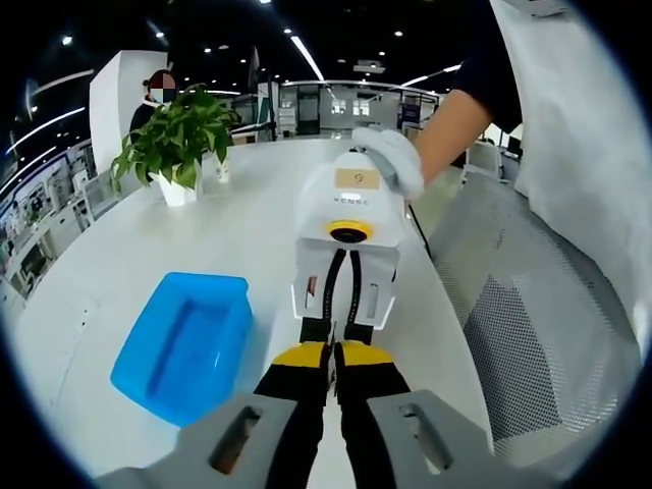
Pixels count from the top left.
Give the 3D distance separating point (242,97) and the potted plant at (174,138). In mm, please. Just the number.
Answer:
5857
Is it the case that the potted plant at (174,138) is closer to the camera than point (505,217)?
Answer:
nope
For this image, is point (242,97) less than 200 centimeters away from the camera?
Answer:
nope
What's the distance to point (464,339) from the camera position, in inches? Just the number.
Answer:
8.0
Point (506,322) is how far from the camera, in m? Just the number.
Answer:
0.181
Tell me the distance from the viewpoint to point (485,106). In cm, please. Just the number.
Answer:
18.7
